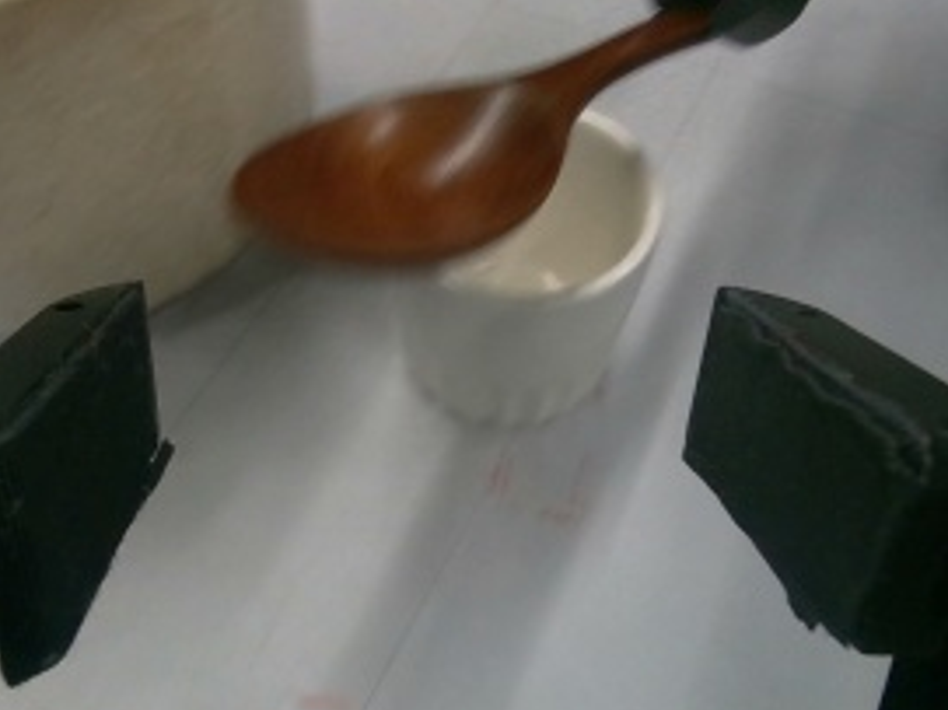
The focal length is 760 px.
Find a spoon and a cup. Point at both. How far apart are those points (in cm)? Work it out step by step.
Spoon: at (407, 180), depth ≈ 14.8 cm
Cup: at (512, 327), depth ≈ 17.2 cm
Difference across the image ≈ 3.6 cm
Depth difference = 17.2 − 14.8 = 2.4 cm
Straight-line distance = √(difference across the image² + depth difference²) = √(3.6² + 2.4²) = 4.3 cm
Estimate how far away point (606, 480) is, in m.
0.216
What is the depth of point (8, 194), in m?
0.172
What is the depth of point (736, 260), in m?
0.244
